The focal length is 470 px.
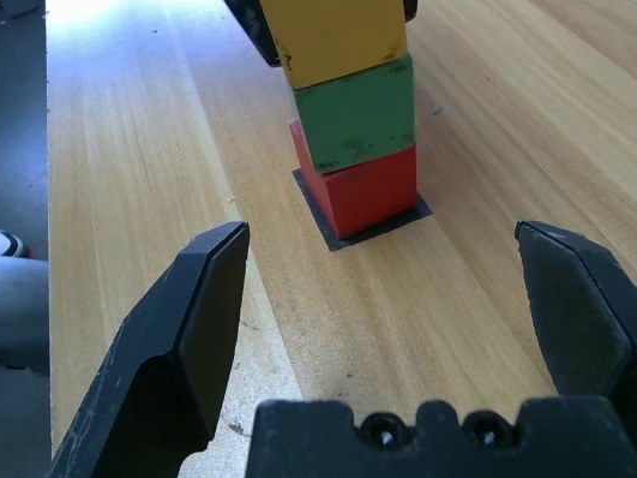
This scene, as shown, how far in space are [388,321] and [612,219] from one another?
0.347ft

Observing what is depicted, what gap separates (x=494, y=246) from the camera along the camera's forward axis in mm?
195

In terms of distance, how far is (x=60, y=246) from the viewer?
22.5cm

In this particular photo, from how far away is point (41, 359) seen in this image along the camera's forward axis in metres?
0.438

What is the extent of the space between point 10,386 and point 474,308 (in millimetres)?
1123

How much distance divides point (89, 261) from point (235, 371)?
92 mm

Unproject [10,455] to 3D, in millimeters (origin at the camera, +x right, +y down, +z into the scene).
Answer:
(-588, 413, 926)

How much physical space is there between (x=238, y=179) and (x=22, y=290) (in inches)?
11.40

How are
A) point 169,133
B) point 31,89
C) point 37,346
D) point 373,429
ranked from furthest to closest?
1. point 31,89
2. point 37,346
3. point 169,133
4. point 373,429

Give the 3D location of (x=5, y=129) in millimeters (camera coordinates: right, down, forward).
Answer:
(-1070, -376, 1609)

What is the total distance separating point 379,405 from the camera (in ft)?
0.543

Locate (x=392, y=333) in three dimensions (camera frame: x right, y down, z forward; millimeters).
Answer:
(28, 35, 180)

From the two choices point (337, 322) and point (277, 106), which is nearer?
point (337, 322)

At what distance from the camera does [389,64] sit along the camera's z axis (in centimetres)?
14.5

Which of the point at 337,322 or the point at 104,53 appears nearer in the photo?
the point at 337,322

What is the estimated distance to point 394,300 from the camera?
0.187m

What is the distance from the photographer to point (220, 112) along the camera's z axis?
267 mm

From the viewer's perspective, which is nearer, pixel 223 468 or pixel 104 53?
pixel 223 468

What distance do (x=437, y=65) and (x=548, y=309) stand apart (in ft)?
0.662

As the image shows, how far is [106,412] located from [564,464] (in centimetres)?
6.3

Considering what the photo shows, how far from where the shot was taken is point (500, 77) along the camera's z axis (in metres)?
0.254

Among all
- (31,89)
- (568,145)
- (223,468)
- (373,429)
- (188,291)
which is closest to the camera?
(373,429)

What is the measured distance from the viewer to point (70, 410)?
0.179m
